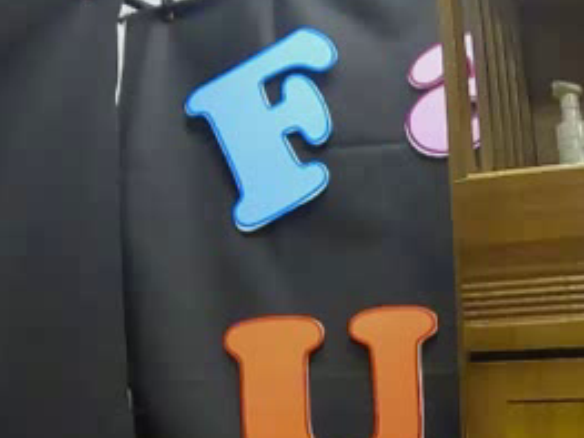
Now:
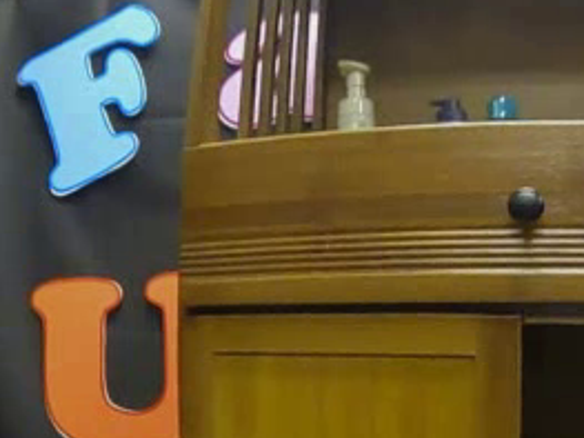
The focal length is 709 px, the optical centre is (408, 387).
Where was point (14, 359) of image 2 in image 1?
[208, 403]
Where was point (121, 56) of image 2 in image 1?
[297, 83]
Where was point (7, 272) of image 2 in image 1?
[195, 312]
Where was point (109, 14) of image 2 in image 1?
[278, 39]
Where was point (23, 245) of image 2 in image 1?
[210, 284]
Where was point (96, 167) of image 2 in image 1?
[285, 200]
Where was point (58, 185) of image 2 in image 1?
[244, 220]
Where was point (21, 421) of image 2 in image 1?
out of view
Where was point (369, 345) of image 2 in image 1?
out of view
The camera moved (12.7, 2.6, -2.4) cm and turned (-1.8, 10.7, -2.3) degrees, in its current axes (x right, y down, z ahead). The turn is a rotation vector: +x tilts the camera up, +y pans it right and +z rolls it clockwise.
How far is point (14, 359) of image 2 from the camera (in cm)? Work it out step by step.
Same point in image 1: (208, 403)
Lens distortion: too large to triangulate
Depth ~ 95.3 cm
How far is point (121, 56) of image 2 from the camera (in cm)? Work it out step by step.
Same point in image 1: (297, 83)
Lens distortion: too large to triangulate
Depth ~ 93.7 cm
